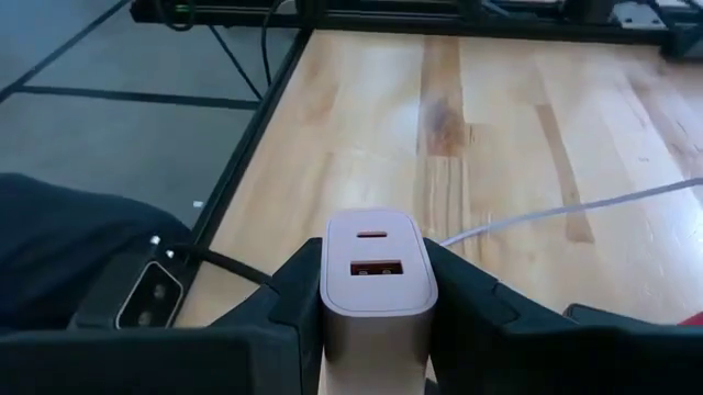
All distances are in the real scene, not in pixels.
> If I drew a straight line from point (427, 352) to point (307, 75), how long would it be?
That's roughly 16.0 inches.
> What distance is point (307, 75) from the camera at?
Looks like 17.2 inches.
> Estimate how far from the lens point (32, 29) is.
Approximately 93.6 inches.
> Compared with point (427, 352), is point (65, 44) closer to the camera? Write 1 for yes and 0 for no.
0
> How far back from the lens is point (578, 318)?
I'd say 8.3 inches.
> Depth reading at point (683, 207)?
About 11.3 inches.
